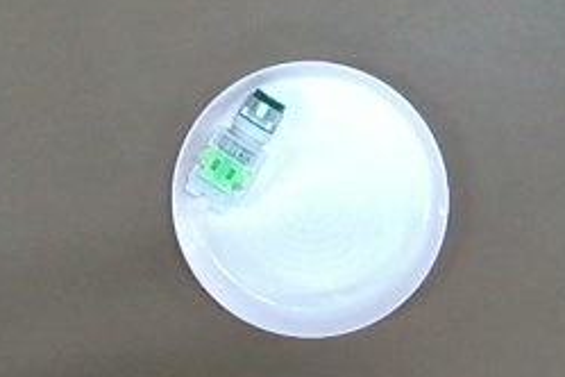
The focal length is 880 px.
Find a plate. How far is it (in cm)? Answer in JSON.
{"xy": [330, 241], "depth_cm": 60.0}
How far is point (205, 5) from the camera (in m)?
0.596
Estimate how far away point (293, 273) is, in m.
0.604
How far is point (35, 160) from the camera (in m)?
0.614
